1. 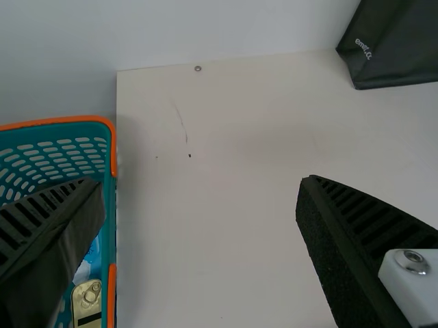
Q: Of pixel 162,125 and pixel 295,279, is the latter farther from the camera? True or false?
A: False.
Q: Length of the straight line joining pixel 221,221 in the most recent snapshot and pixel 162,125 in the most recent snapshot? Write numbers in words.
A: Twenty-one centimetres.
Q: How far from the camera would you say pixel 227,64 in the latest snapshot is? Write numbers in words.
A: Fifty-seven centimetres.
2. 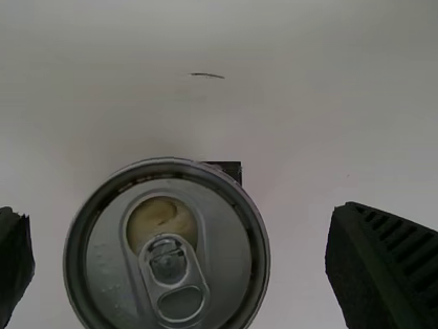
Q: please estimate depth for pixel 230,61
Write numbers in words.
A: Twenty-seven centimetres.
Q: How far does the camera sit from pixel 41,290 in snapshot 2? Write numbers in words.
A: Twenty-five centimetres.
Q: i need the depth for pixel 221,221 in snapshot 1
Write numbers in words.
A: Forty-two centimetres.
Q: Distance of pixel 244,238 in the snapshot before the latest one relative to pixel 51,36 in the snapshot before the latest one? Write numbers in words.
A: Forty-eight centimetres.
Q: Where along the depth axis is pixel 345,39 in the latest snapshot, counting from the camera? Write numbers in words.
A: Twenty-seven centimetres.
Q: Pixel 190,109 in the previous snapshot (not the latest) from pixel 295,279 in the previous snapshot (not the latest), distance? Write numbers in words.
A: Thirty-four centimetres.
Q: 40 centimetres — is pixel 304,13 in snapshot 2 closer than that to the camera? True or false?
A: True.
